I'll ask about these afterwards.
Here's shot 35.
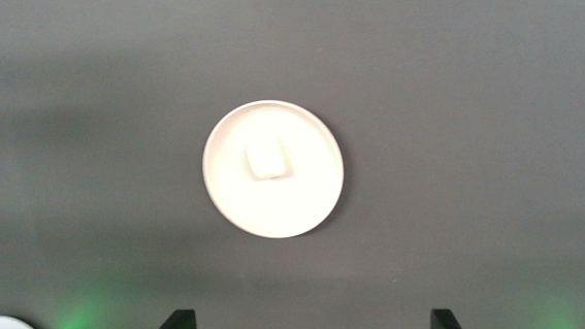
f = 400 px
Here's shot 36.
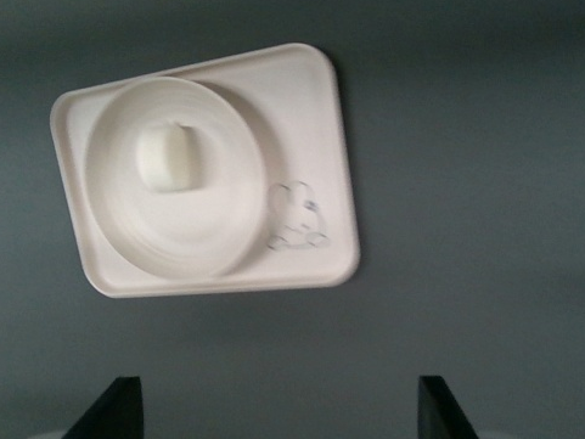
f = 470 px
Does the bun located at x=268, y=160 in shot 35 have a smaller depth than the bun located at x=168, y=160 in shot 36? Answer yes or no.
no
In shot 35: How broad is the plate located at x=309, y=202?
0.198 m
